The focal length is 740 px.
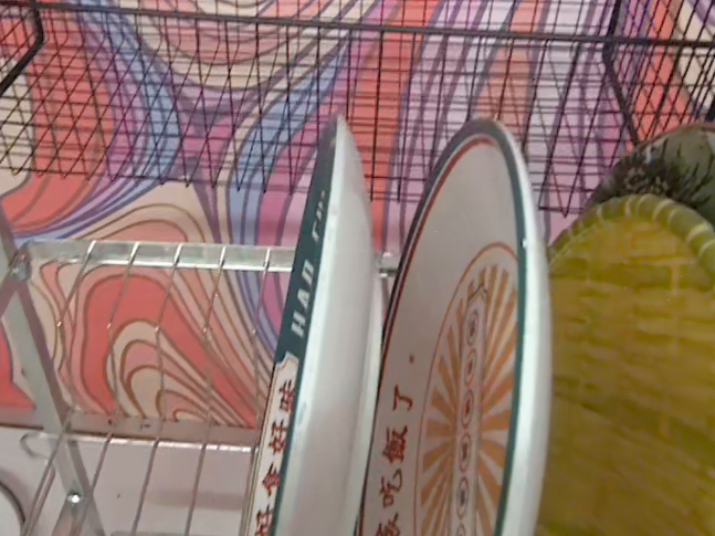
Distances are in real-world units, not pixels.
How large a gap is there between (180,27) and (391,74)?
0.15 metres

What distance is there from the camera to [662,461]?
241mm

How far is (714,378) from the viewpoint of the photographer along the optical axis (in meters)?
0.22

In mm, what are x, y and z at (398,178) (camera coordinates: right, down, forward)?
(26, -65, 572)

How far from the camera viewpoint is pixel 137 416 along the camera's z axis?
73.7 cm

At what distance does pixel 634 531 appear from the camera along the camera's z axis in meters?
0.25

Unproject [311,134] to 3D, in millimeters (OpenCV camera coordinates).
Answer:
(-39, -95, 554)

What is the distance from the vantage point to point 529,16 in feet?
1.62

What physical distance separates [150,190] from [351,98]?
18.2 centimetres

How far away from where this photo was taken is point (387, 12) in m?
0.50

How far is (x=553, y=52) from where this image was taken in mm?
510

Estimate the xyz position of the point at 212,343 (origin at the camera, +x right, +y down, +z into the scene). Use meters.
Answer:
(-0.139, 0.064, 0.681)

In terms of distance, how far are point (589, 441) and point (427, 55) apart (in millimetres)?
305

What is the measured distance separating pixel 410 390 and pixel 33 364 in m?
0.22

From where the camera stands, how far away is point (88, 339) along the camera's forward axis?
68.7cm

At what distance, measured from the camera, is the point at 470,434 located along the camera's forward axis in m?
0.26
